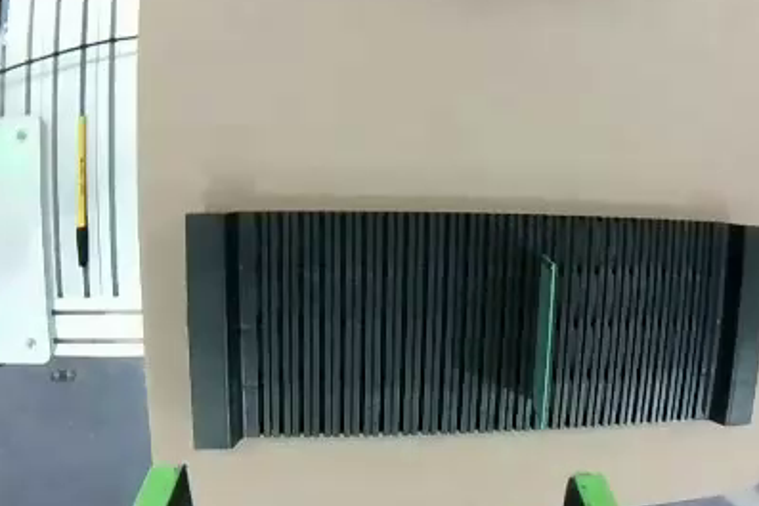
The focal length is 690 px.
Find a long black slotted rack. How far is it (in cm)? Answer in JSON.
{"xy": [385, 323], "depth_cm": 52.4}
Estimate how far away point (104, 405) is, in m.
1.450
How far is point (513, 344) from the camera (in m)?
0.539
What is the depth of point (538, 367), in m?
0.523
